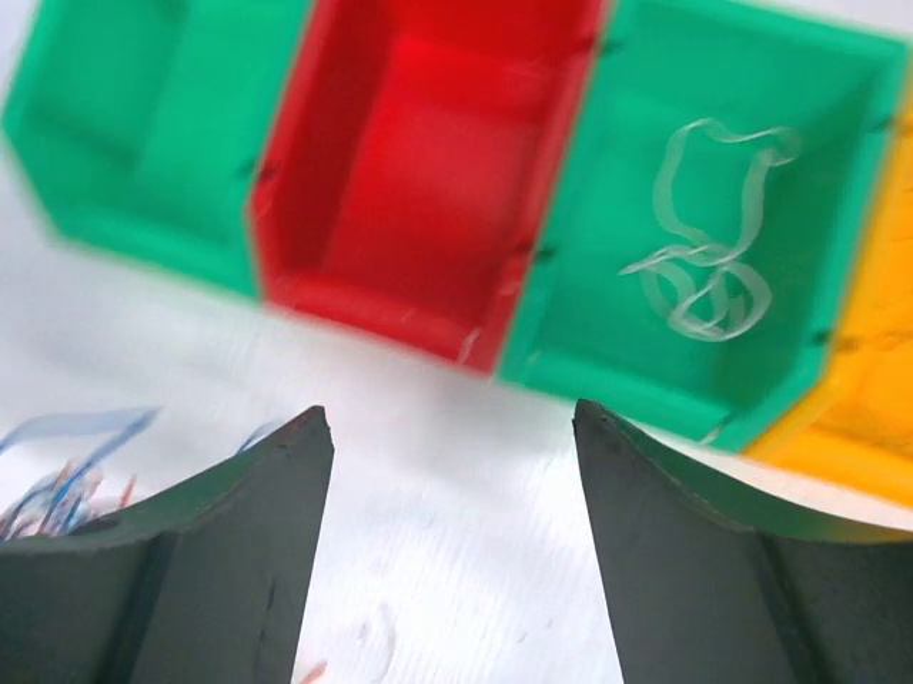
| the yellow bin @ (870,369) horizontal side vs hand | Right |
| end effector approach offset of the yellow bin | 9.3 cm |
